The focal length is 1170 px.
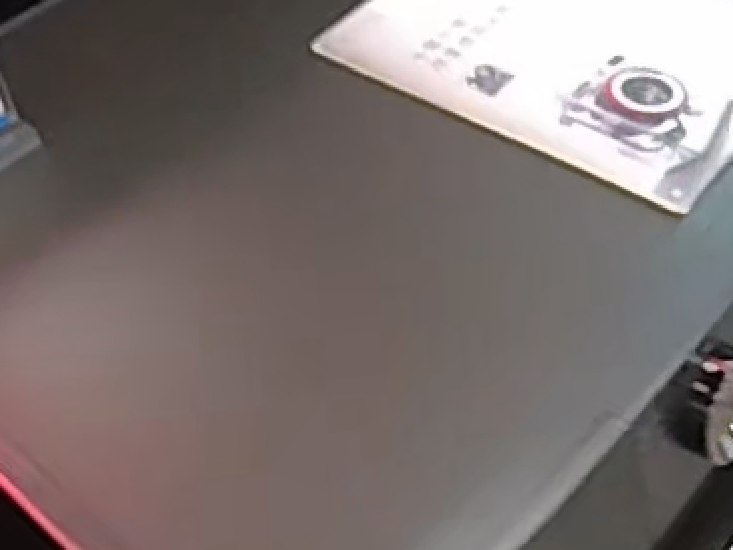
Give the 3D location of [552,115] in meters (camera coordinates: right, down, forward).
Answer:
(0.122, -0.104, 0.752)

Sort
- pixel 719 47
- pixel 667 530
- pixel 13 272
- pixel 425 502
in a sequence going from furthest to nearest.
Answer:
1. pixel 425 502
2. pixel 13 272
3. pixel 719 47
4. pixel 667 530

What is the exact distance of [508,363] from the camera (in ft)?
3.720

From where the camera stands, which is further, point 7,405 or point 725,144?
point 7,405

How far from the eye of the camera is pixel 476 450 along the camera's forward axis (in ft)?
3.721

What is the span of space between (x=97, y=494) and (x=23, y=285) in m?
0.194

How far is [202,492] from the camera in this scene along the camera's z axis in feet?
3.589

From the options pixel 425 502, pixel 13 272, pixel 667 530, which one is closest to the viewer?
pixel 667 530

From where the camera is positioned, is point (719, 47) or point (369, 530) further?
point (369, 530)

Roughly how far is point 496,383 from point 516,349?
0.038 meters

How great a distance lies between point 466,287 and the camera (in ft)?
3.646

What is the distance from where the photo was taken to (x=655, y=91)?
75.7 cm

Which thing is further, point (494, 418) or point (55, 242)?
point (494, 418)

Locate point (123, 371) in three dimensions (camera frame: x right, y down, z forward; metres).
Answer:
(-0.213, 0.083, 1.074)

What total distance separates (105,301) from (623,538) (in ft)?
1.870

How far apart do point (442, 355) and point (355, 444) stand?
115 mm

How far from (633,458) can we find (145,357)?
571 millimetres

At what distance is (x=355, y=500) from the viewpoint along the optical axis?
1.129m

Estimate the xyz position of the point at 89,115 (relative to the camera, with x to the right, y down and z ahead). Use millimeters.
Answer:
(-237, -138, 1024)

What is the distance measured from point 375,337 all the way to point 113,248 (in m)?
0.253

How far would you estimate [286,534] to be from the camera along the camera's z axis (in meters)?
1.114

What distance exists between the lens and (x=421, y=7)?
33.49 inches

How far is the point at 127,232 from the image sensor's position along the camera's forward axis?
3.471ft
